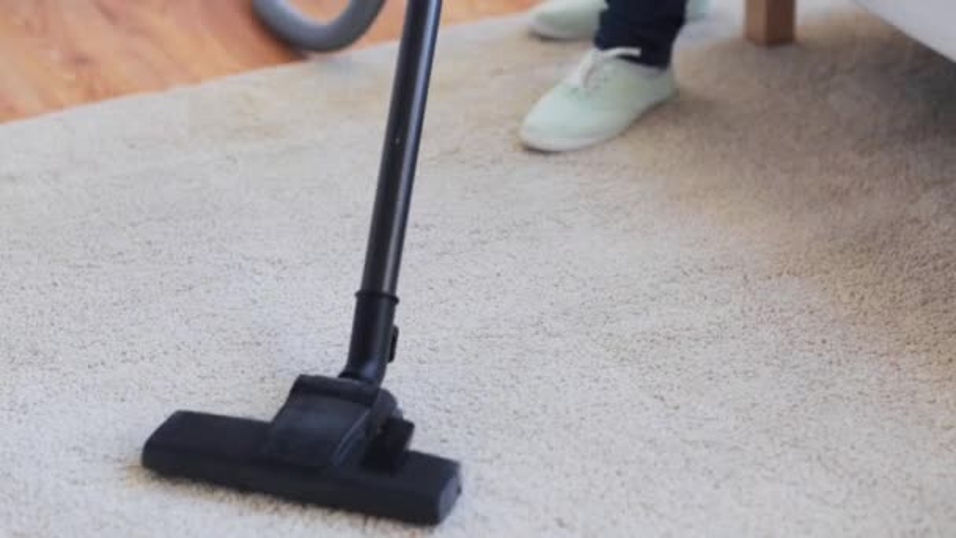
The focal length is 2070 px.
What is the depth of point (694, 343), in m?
2.094
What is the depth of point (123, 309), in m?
2.162
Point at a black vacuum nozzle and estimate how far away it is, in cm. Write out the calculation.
Pixel: (313, 452)
Endpoints: (153, 436), (458, 471)
Size in the image = sqrt((458 - 153)^2 + (471 - 436)^2) = 307 px
Physical size: about 28.0 cm
Depth = focal length * physical size / size in the image = 2070 * 28.0 / 307 = 188.8 cm
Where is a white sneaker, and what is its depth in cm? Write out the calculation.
Pixel: (596, 101)
Endpoints: (521, 139), (670, 70)
Size in the image = sqrt((670 - 521)^2 + (139 - 70)^2) = 164 px
Physical size: about 19.9 cm
Depth = focal length * physical size / size in the image = 2070 * 19.9 / 164 = 251.2 cm
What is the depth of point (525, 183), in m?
2.383
